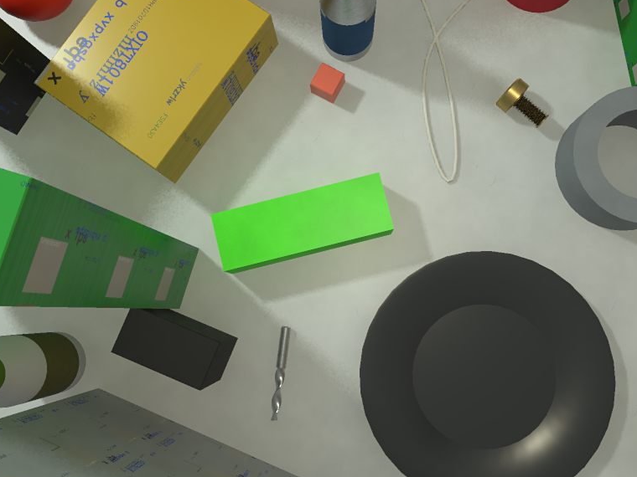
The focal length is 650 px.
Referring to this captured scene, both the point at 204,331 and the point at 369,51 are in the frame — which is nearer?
the point at 204,331

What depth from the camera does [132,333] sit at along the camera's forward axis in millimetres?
504

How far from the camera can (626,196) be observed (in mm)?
532

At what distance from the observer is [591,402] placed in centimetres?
55.0

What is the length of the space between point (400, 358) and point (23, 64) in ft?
1.349

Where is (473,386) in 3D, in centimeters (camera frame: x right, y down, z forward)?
(13.4, 12.8, 56.4)

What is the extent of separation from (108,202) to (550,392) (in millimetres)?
427

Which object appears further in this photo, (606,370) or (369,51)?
(369,51)

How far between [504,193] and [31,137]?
439mm

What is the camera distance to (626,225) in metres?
0.549

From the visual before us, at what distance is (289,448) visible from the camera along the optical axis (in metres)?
0.569

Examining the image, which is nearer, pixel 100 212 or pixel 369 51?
pixel 100 212

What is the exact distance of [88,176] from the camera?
604mm

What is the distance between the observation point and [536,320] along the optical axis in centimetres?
56.6

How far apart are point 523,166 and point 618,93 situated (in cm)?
9.7

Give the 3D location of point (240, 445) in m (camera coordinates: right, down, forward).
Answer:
(-0.068, 0.181, 0.571)

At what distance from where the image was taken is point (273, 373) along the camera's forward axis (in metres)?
0.577
